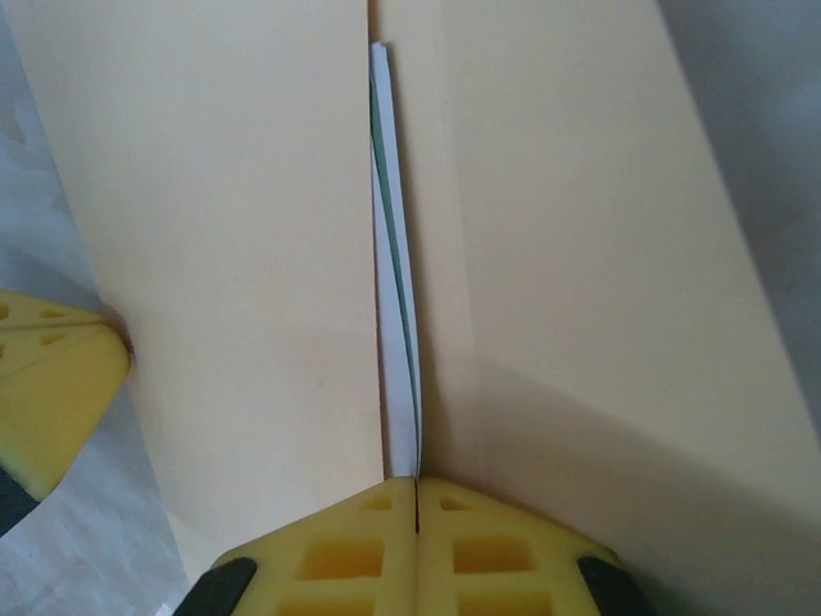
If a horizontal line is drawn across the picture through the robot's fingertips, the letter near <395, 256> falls above it.
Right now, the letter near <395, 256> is 0.046 m from the gripper tips.
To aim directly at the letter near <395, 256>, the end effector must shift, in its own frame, up.
